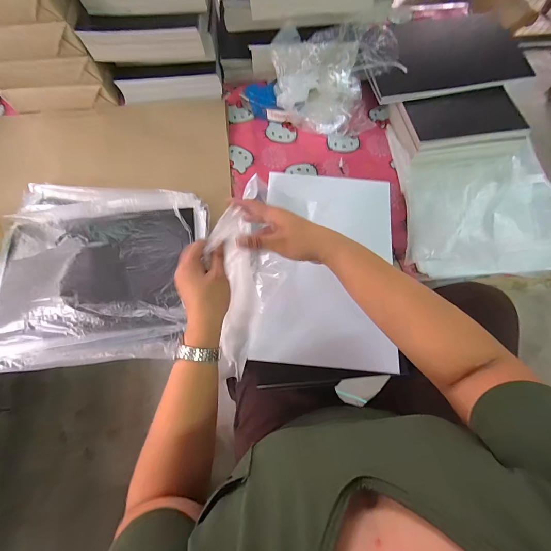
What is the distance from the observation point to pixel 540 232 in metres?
0.597

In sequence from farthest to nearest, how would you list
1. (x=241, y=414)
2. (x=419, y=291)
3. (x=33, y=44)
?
1. (x=33, y=44)
2. (x=241, y=414)
3. (x=419, y=291)

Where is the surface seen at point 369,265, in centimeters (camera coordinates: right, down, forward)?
(11.9, -1.3, 36.5)

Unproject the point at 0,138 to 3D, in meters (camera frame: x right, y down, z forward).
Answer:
(-0.720, -0.360, 0.755)

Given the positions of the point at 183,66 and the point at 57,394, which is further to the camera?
the point at 57,394

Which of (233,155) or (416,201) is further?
(233,155)

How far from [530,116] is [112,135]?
2152 mm

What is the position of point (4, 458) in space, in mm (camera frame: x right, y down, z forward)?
(-964, 652, 1027)

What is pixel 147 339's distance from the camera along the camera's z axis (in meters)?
0.522

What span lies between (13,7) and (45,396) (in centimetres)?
116.6

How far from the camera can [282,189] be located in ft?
1.926

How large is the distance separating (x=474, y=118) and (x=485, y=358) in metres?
0.735

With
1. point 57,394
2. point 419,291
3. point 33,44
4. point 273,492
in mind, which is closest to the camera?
point 273,492

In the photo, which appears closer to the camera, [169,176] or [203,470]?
[203,470]

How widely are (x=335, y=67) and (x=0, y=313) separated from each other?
2.794 feet

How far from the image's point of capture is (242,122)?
2.415 ft

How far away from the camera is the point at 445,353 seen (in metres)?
0.325

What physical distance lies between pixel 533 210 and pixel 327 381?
22.43 inches

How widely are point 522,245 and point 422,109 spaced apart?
516mm

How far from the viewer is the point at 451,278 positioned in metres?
0.598

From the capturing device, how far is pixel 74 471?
1.049 meters

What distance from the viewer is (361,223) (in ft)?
1.863

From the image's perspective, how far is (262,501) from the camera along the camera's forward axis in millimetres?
226
